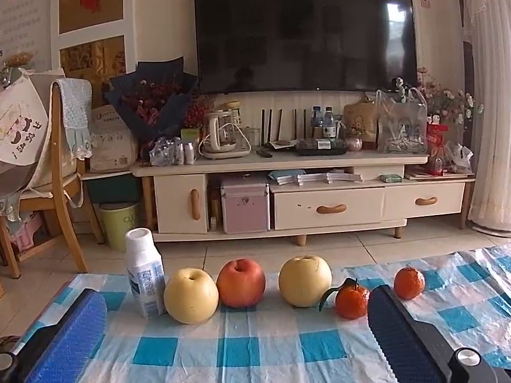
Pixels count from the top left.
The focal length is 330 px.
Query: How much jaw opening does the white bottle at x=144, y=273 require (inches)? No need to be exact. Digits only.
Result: 2
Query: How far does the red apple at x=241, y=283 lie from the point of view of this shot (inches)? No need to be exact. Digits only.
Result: 18
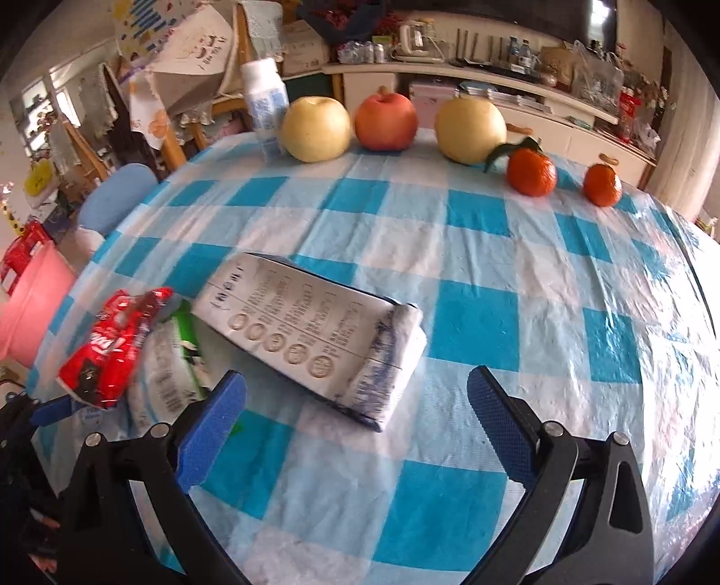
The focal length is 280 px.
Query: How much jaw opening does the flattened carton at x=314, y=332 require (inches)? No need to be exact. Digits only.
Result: 2
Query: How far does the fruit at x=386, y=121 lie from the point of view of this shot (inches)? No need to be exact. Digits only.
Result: 10
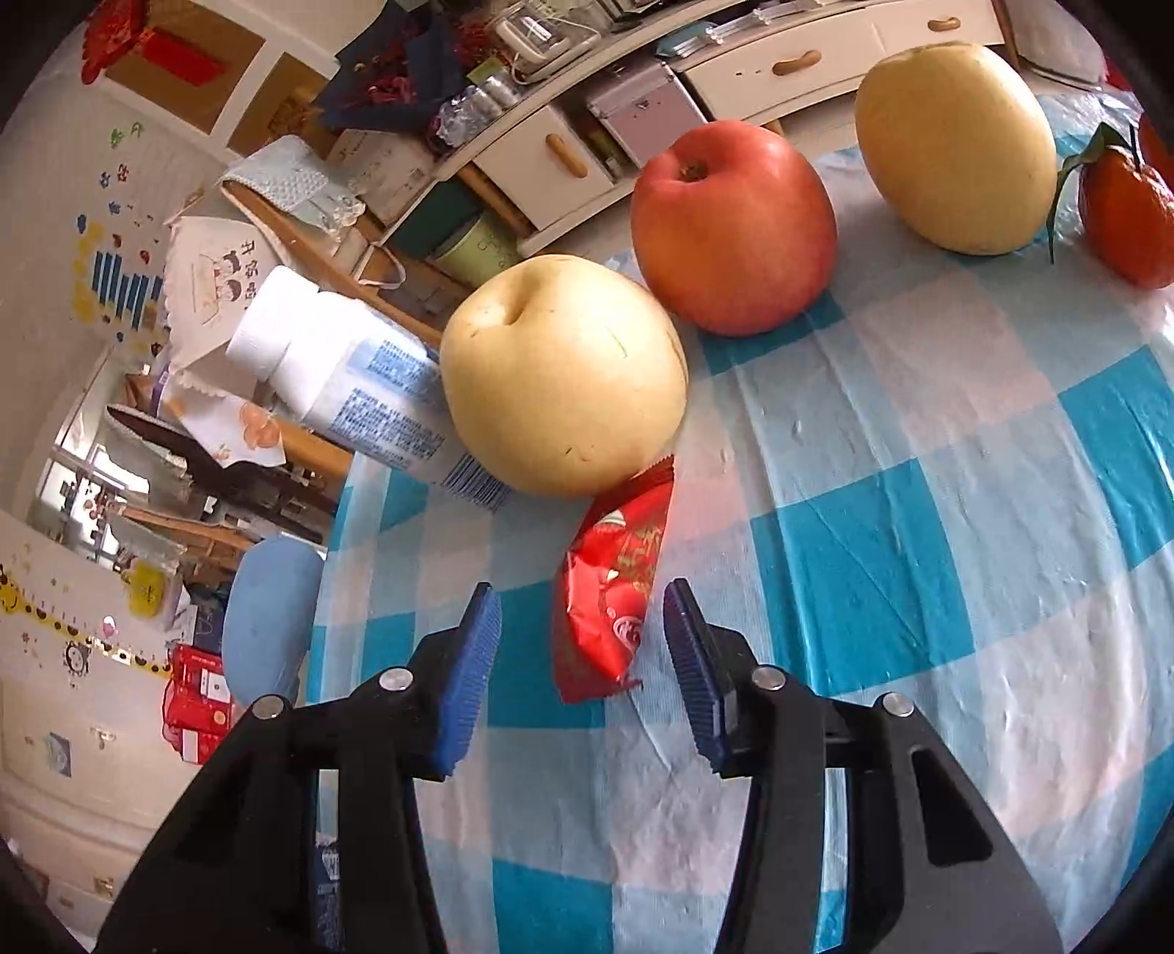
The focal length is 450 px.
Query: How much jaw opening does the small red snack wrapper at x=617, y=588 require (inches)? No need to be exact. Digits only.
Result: 1
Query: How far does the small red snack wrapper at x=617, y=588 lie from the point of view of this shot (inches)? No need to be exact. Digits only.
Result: 5
